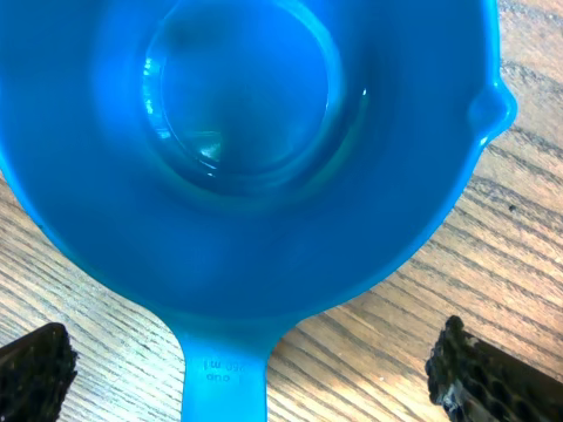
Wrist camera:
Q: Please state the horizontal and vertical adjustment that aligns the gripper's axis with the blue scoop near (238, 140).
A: 0.2in to the left, 1.6in up
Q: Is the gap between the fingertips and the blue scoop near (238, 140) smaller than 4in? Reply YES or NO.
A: YES
